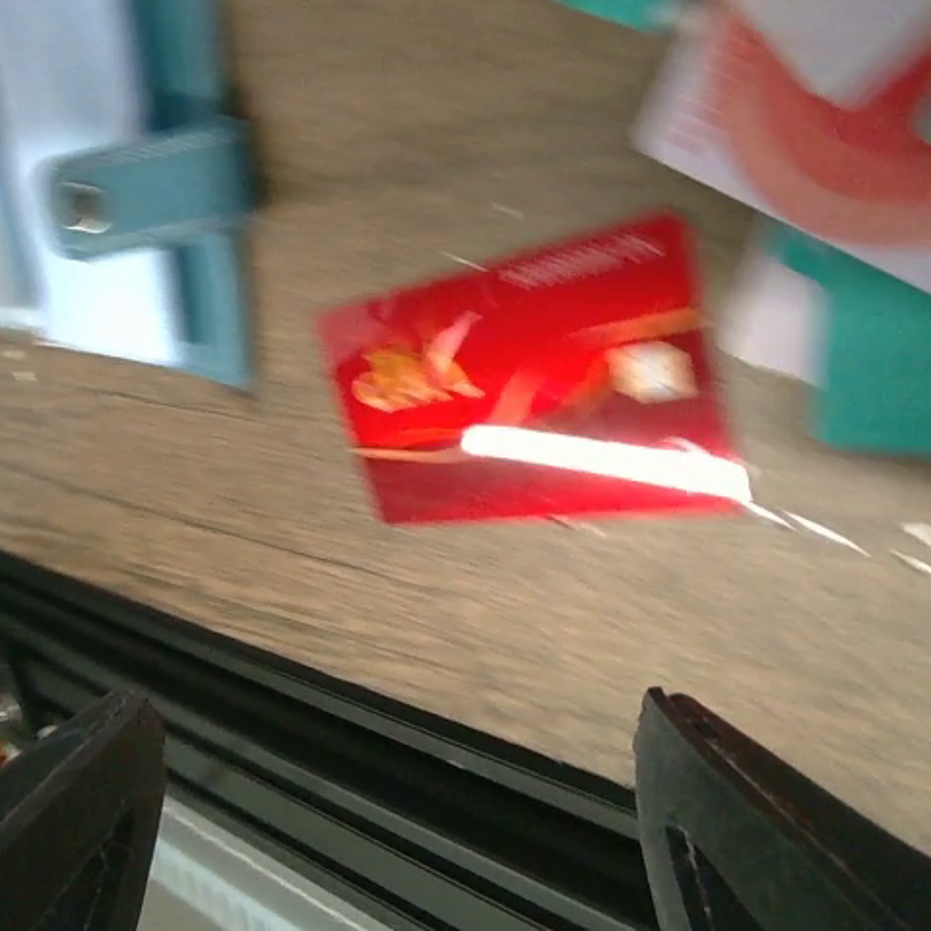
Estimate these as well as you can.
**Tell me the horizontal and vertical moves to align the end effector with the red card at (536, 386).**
2.7 cm to the right and 2.2 cm up

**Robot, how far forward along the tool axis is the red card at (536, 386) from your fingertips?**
~7.1 cm

